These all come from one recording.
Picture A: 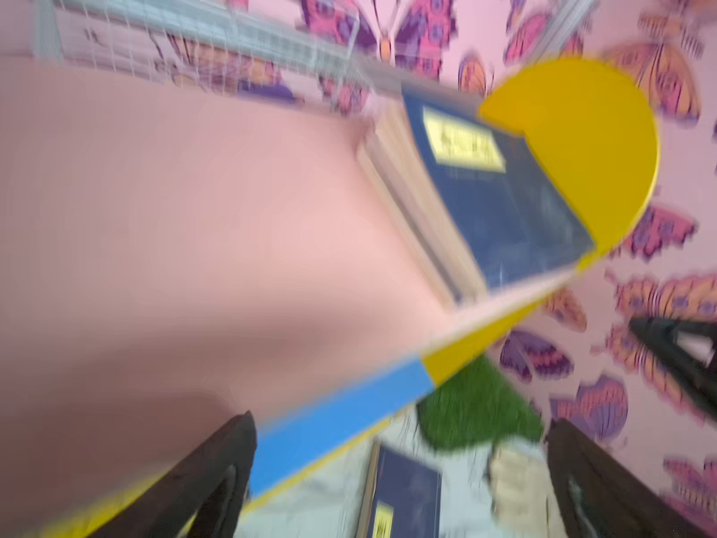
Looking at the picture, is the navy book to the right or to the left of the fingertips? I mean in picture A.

Right.

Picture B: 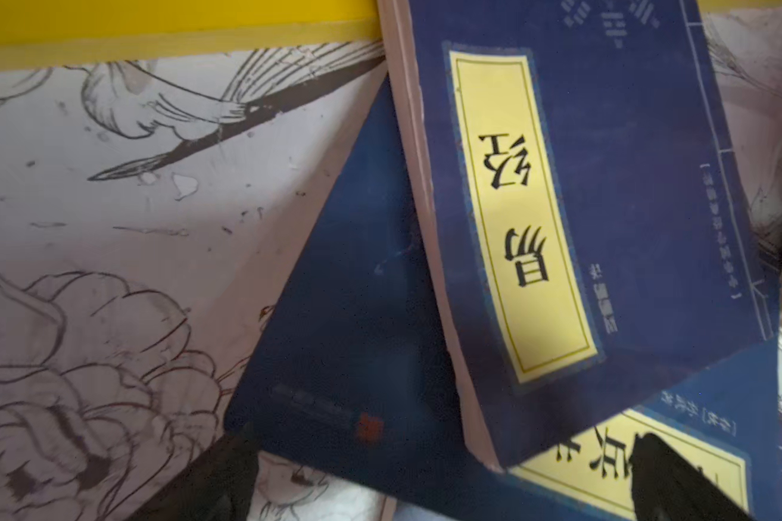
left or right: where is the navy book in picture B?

Right.

